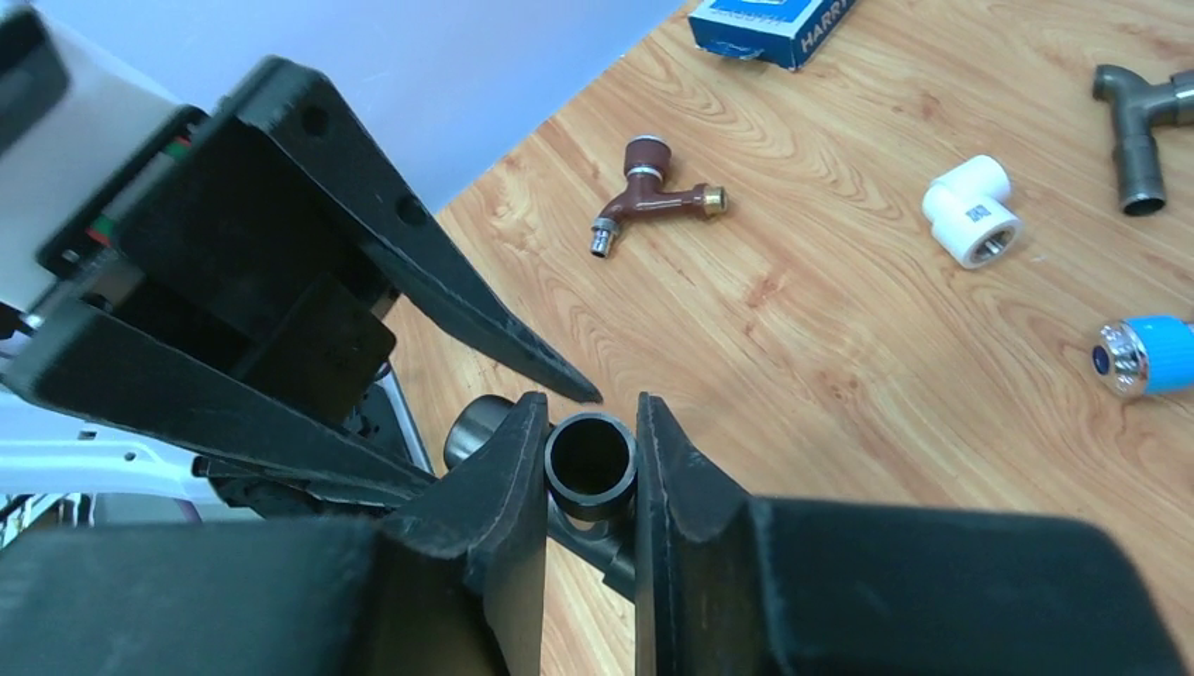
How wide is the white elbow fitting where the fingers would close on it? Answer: 0.049 m.
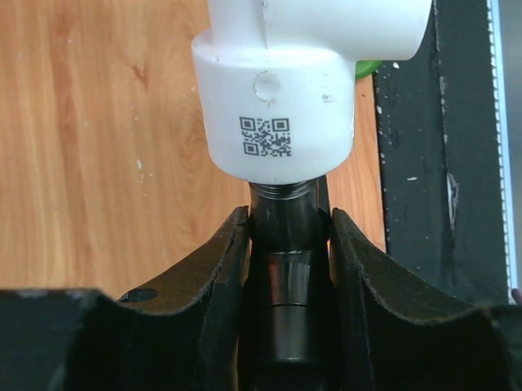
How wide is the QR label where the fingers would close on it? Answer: 0.010 m.
